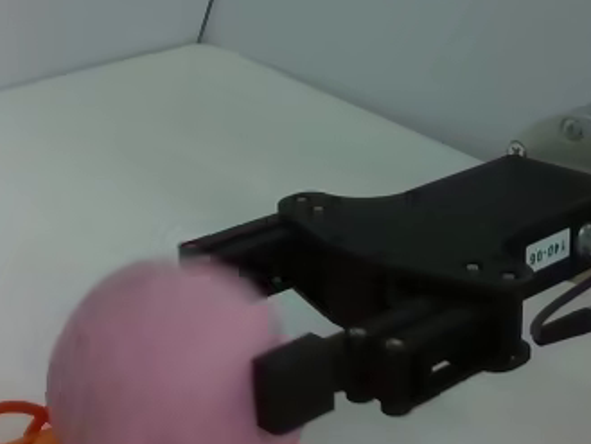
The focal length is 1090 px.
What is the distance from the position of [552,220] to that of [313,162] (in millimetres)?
428

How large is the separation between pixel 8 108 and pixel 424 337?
44.5cm

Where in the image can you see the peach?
(169, 398)

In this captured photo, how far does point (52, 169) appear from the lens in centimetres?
58.5

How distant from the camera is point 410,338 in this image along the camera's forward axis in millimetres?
250

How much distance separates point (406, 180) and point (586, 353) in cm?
19.9

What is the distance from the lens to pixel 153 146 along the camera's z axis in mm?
657

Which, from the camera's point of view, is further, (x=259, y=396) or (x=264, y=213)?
(x=264, y=213)

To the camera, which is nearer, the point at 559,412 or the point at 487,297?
the point at 487,297

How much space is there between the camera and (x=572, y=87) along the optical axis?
80.8 cm

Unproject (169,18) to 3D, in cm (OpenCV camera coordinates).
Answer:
(-9.6, -15.6, 82.7)

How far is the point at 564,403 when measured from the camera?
0.53 meters

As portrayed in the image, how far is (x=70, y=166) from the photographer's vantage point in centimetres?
59.6

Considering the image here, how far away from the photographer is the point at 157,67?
80.0 cm

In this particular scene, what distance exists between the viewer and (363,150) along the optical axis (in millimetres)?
776

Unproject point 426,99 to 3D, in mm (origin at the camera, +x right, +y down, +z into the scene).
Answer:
(102, -95, 853)

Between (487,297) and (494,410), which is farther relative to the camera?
(494,410)

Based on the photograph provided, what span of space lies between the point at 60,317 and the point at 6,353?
0.126ft
